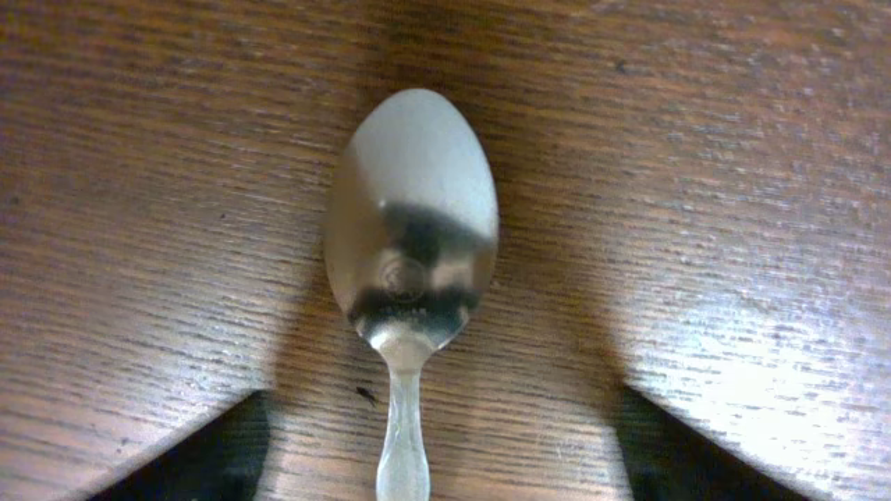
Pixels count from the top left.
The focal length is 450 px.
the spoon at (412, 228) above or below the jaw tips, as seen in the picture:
above
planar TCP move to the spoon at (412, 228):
0 cm to the left / 4 cm up
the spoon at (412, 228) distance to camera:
7 cm
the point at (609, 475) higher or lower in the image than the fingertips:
lower
